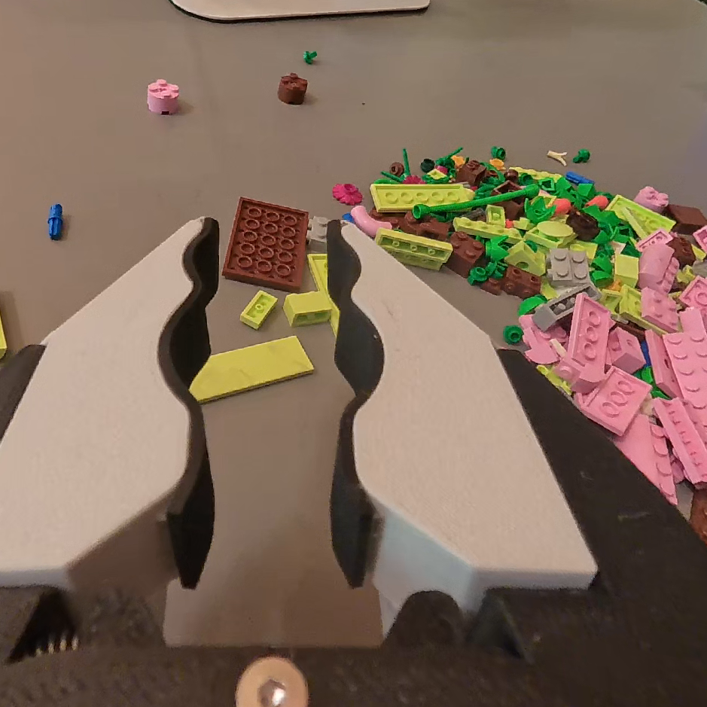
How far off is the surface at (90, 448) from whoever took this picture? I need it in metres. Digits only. 0.075
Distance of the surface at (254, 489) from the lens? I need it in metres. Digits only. 0.191
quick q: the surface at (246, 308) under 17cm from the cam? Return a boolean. false
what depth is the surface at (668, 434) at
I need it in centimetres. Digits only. 24.1
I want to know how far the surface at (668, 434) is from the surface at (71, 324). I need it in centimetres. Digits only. 21.8
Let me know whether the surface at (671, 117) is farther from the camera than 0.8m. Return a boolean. false
